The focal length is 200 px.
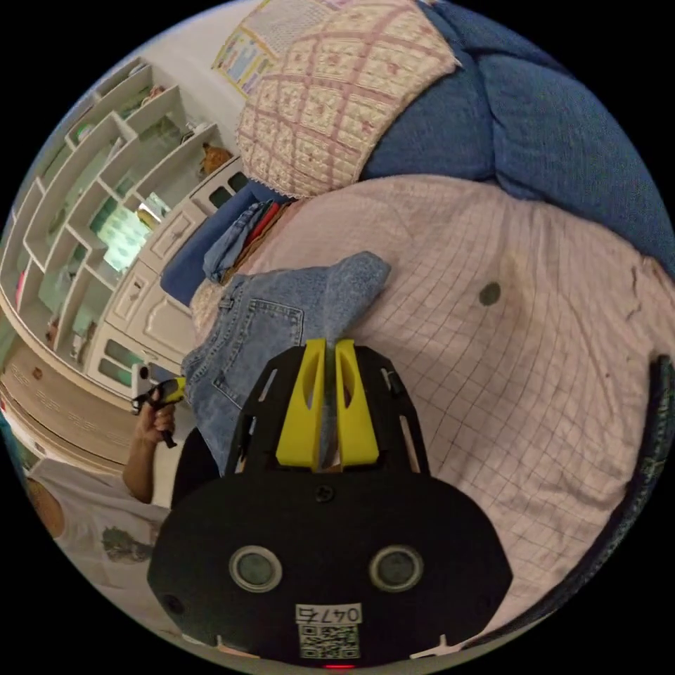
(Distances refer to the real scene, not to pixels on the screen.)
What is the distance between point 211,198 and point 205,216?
191mm

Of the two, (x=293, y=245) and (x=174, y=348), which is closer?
(x=293, y=245)

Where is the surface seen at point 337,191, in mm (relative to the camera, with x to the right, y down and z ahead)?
(-14, -620, 663)

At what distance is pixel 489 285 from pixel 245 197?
160.9 cm

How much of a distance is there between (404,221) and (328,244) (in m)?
0.235

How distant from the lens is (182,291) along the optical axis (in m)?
1.157

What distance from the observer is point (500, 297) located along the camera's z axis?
24.5cm

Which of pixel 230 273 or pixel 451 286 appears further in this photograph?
pixel 230 273

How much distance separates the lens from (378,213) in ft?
1.642

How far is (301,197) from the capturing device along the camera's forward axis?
0.850 m

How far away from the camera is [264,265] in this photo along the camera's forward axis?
71.2 centimetres

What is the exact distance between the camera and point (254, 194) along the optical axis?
1.101m

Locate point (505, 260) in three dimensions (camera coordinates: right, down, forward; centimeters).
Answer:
(29.5, -14.9, 25.8)

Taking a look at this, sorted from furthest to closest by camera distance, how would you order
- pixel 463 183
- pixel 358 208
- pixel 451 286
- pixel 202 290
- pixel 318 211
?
pixel 202 290, pixel 318 211, pixel 358 208, pixel 463 183, pixel 451 286

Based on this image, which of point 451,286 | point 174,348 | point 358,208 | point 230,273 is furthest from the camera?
point 174,348

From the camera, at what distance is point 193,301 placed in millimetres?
1155

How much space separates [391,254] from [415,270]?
3.32 inches

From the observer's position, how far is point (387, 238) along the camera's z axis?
0.439 meters

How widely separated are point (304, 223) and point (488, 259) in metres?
0.693

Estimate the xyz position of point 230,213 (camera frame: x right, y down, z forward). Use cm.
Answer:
(-80.3, -95.0, 111.8)

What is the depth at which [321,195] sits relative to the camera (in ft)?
2.432

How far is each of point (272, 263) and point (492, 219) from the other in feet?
2.322

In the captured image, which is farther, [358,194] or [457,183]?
[358,194]
